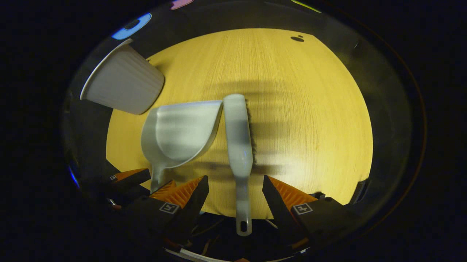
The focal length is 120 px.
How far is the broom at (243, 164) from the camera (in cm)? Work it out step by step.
Actual size ≈ 3.2 cm
Opposite edges: (230, 166), (252, 163)
Size in the image = √((252 - 230)² + (166 - 163)²) = 22 px
Distance from the camera = focal length × actual size / size in the image = 120 × 3.2 / 22 = 17.5 cm
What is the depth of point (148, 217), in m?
0.05
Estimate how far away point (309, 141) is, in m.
0.17
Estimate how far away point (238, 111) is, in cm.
17.7
